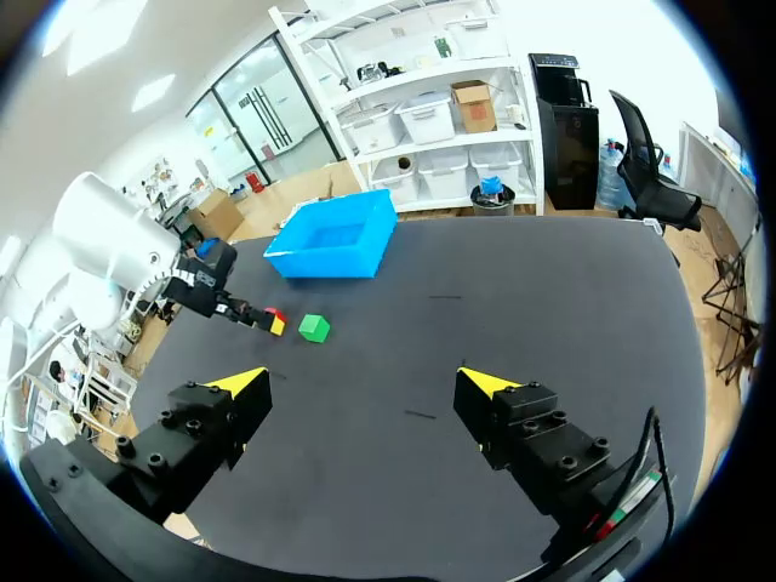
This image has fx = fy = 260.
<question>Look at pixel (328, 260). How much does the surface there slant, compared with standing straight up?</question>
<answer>3°.</answer>
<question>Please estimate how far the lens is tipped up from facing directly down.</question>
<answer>44°.</answer>
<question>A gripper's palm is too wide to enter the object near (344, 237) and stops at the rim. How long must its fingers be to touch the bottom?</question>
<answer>3 inches.</answer>
